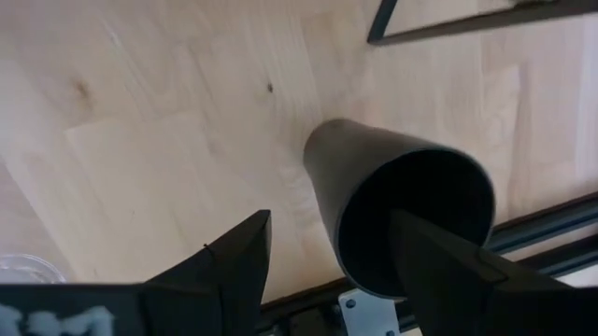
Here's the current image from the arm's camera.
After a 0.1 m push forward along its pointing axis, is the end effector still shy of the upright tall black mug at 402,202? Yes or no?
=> no
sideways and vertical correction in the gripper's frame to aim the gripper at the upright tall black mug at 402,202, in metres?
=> It's 0.051 m to the right and 0.026 m down.
